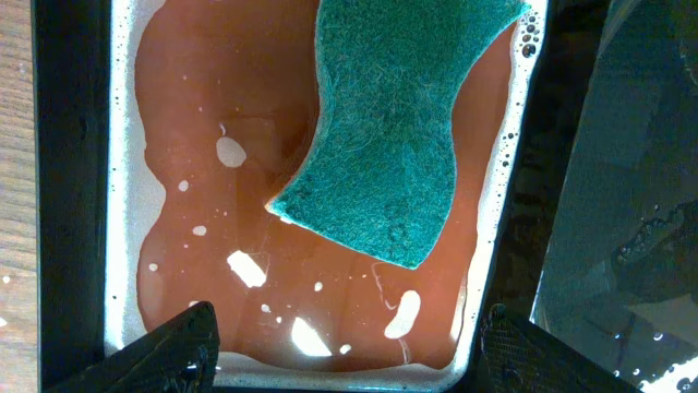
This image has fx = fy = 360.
Q: how far left-right is the green sponge at pixel x=398, y=130 relative to the hand
A: right 1.8 cm
Q: which way in the cam pic up or down so the jaws face the green sponge at pixel x=398, y=130
Options: up | down
A: up
Q: Depth estimate for the green sponge at pixel x=398, y=130, please.
Options: 24.0 cm | 13.0 cm
A: 13.0 cm
